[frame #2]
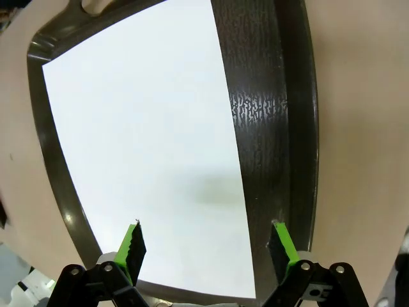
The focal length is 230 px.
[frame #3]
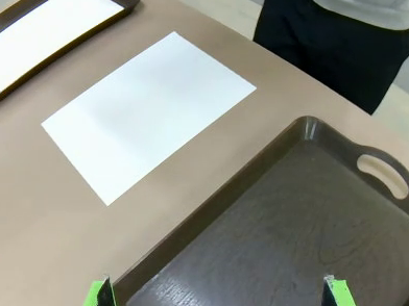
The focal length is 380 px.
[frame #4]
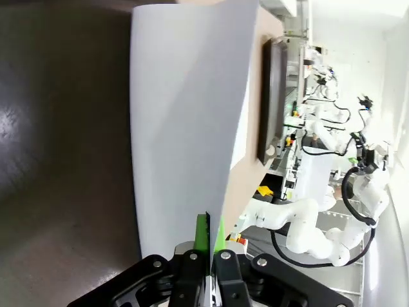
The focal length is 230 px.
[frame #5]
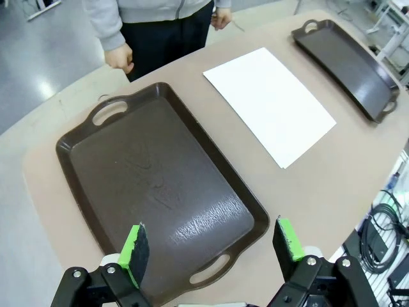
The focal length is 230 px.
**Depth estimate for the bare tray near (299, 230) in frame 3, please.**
around 458 mm

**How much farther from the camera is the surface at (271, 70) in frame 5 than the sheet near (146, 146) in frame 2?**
371 mm

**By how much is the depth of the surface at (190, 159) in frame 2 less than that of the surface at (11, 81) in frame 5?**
1388 mm

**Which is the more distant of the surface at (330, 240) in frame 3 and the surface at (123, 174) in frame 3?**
the surface at (123, 174) in frame 3

